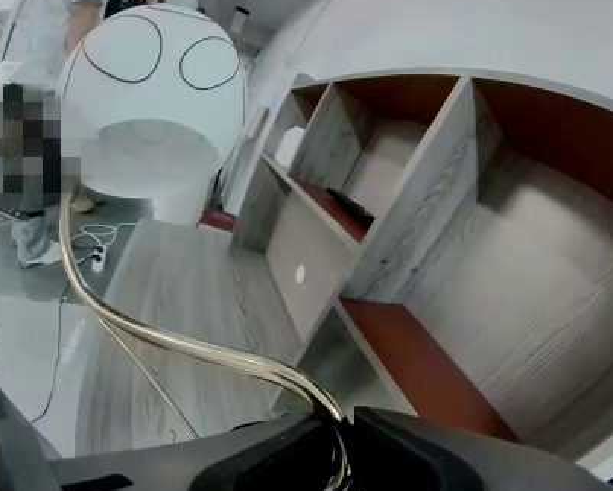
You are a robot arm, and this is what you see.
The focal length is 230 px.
[request] Which has more distance from the camera: the spot at pixel (466, 275) or the spot at pixel (367, 175)? Answer in a sentence.
[reply] The spot at pixel (367, 175) sits farther back.
[request] How much further away from here is the spot at pixel (193, 198) than the spot at pixel (373, 93) (mm)? Answer in a sentence.
[reply] The gap is 997 mm.
[request] Distance from the spot at pixel (364, 285) to the spot at pixel (193, 221) (mm)? Tell me briefly.
[reply] Somewhere around 1410 mm.
[request] Estimate depth: the spot at pixel (193, 221). Use mm. Tell me briefly.
[reply] Close to 1430 mm.
